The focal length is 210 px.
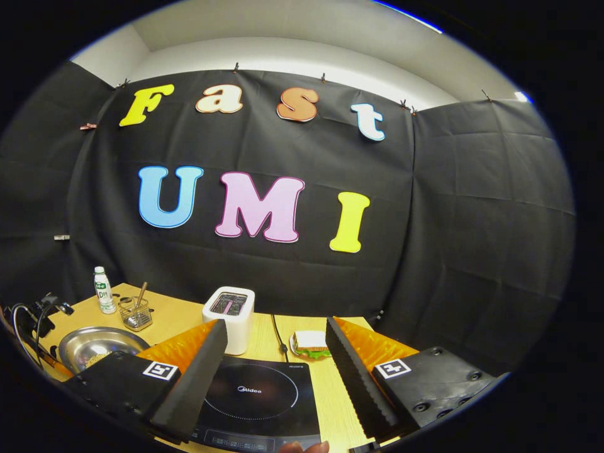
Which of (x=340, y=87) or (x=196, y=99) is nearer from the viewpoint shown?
(x=196, y=99)

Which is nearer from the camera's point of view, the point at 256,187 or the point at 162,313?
the point at 162,313

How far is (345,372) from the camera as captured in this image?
0.276 feet

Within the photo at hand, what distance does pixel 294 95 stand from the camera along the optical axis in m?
0.946

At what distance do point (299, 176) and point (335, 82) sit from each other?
86.3cm

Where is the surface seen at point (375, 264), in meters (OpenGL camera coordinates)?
(0.389, -0.222, -1.011)

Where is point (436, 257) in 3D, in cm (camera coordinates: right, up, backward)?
(70.2, -17.2, -87.6)

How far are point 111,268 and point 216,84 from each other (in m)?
1.349

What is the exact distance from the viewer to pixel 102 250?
0.684 m

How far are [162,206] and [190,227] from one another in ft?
0.628

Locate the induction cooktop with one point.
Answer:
(257,392)

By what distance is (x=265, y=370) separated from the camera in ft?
1.201

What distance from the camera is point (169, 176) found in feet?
2.653

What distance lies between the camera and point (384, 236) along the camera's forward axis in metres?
1.017

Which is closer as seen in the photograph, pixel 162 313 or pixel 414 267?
pixel 162 313

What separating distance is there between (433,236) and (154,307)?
1376 mm

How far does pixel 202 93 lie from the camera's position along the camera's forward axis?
2.734ft

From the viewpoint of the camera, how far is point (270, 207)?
35.88 inches
